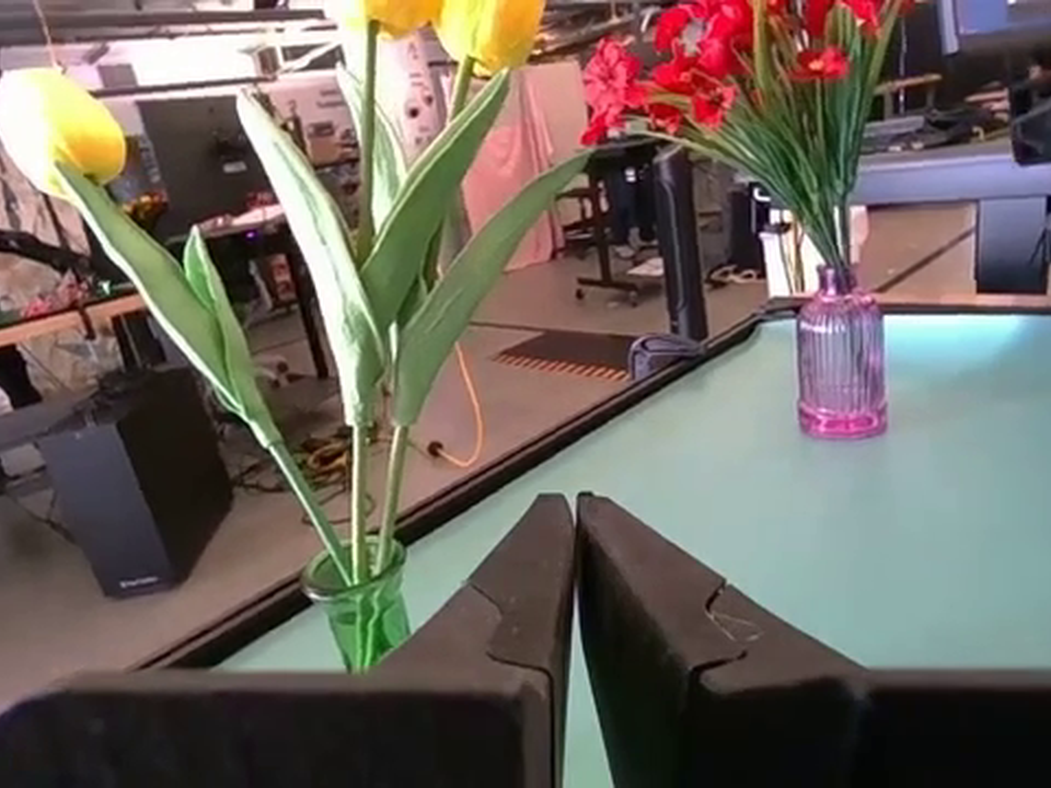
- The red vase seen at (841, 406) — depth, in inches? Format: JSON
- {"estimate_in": 20.7}
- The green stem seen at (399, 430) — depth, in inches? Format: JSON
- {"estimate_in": 9.2}
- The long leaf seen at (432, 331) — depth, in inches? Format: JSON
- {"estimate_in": 8.9}
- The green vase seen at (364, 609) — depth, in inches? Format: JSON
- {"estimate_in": 9.2}
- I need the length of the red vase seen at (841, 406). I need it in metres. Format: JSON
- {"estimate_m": 0.125}
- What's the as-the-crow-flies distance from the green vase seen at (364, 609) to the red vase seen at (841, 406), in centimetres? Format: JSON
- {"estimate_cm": 42.1}
